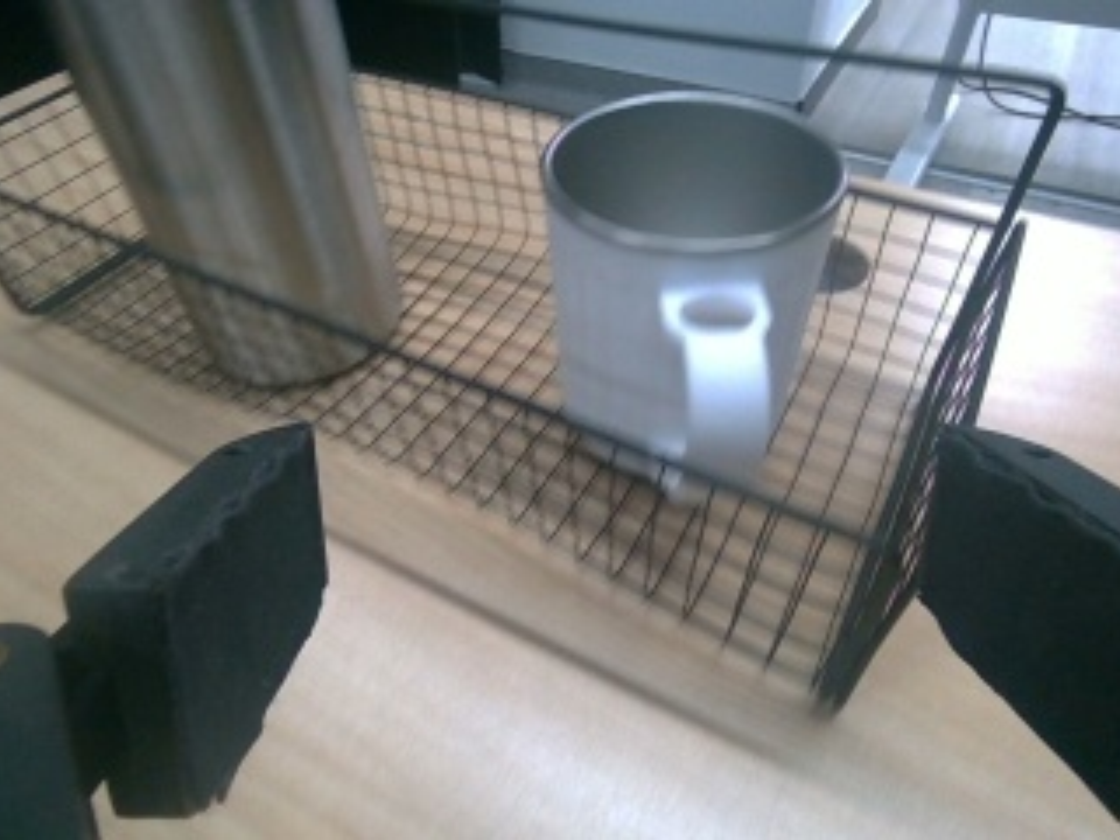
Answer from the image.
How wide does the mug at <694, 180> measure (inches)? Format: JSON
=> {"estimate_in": 3.0}
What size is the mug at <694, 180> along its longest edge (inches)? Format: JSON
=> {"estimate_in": 4.6}
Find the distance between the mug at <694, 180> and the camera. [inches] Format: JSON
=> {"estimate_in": 10.4}
